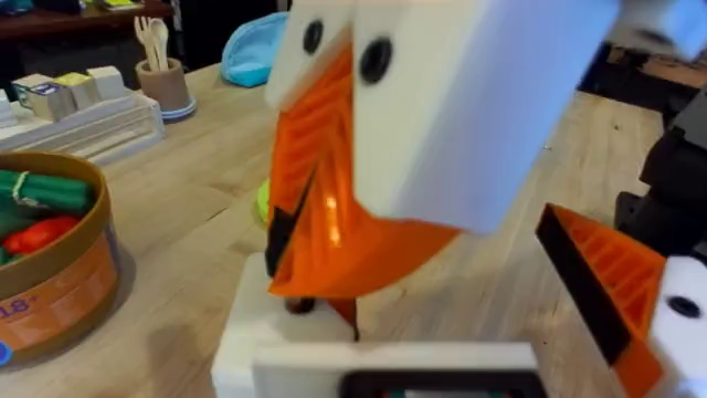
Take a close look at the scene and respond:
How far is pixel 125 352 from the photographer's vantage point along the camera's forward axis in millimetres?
294

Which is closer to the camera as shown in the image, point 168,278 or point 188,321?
point 188,321

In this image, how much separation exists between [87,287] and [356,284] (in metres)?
0.245

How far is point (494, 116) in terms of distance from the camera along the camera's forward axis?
8.5 centimetres

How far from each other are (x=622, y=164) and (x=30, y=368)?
0.730m

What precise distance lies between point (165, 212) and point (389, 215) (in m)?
0.384

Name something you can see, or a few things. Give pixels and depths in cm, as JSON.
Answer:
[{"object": "bucket", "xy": [55, 275], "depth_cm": 25.0}]

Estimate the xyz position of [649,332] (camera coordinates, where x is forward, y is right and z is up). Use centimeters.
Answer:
(8.8, 6.5, -2.8)

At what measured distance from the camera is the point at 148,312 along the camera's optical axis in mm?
323

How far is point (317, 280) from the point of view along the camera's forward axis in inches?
4.77

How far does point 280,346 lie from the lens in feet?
0.325

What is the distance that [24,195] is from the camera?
0.289 m

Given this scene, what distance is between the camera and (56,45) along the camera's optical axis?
64.03 inches

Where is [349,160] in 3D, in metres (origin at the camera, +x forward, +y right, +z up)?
(0.117, 0.000, 0.012)

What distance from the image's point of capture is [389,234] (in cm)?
10.2

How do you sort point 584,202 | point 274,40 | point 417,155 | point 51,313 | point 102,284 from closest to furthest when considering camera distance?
point 417,155 → point 51,313 → point 102,284 → point 584,202 → point 274,40

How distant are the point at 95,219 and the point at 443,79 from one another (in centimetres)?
26.8

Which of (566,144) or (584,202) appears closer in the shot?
(584,202)
